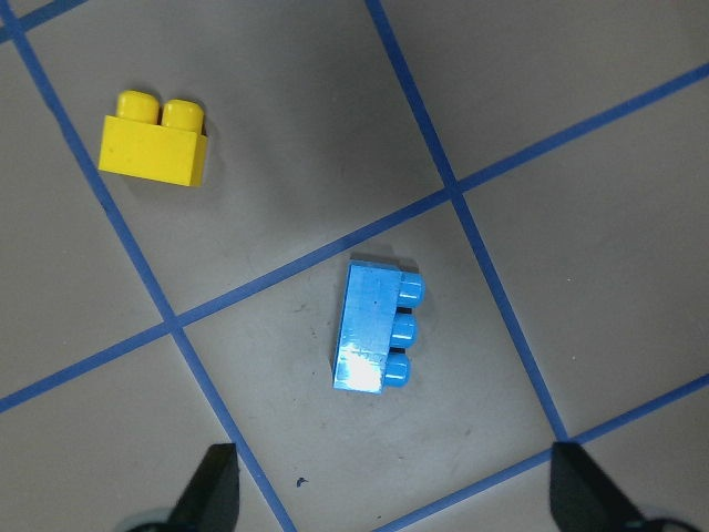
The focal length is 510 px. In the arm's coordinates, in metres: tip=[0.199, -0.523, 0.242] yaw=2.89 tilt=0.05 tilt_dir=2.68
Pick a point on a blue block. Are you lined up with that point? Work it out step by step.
Blue block: pixel (378, 288)
Where the gripper would land: (362, 311)
Offset right in the image ≈ 0.012 m
Offset up in the image ≈ 0.017 m
Image right, in the arm's axes = (cos(yaw), sin(yaw)) = (cos(2.89), sin(2.89)) = (-0.969, 0.249)
Image up, in the arm's axes = (-sin(yaw), cos(yaw)) = (-0.249, -0.969)
Move = offset right · image right + offset up · image up = 0.012 · (-0.969, 0.249) + 0.017 · (-0.249, -0.969) = (-0.016, -0.013) m
Target = tip + move = (0.199, -0.523) + (-0.016, -0.013) = (0.183, -0.536) m
Length of the move = √((-0.016)² + (-0.013)²) = 0.021 m
Lined up (within 0.02 m)? 0.021 ≥ 0.02, so no
